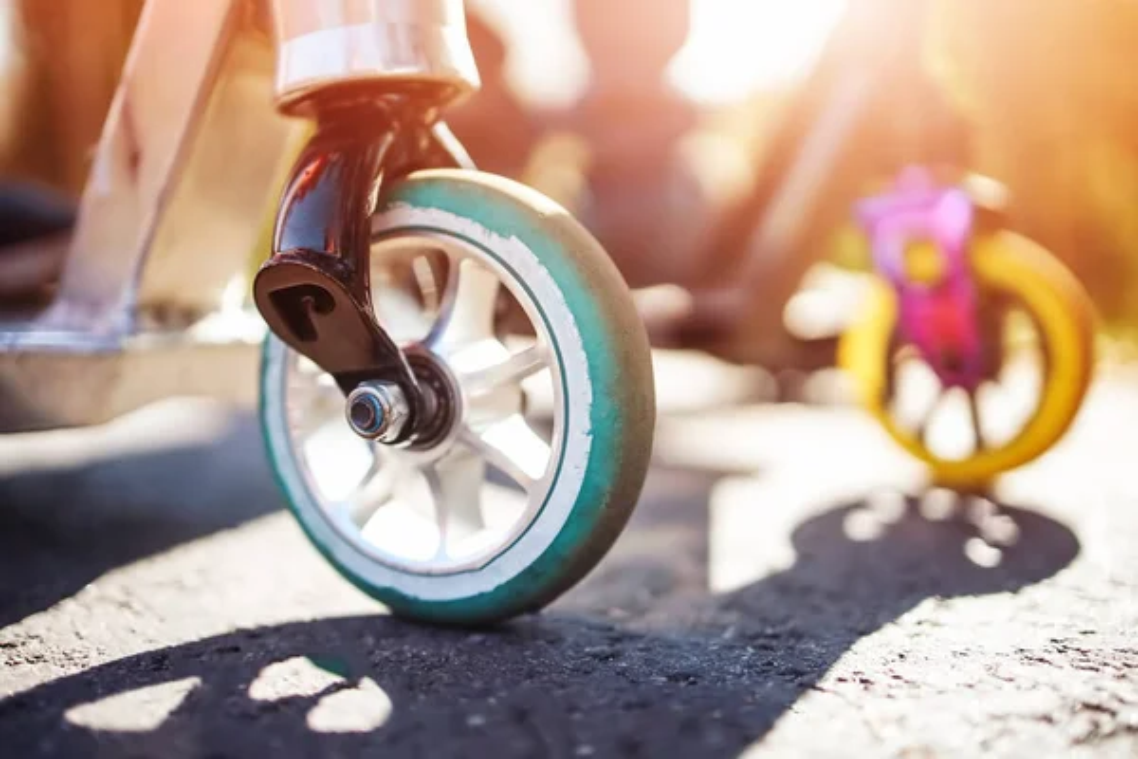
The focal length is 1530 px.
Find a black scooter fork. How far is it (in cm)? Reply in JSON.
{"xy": [340, 268], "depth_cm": 36.4}
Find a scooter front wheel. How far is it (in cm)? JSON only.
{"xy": [497, 429], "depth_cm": 39.1}
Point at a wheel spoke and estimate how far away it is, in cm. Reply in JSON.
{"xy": [456, 498], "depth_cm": 40.1}
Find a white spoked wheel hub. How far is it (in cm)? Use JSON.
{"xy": [475, 429], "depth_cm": 38.7}
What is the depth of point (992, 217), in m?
0.546
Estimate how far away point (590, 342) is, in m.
0.353
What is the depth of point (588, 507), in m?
0.355
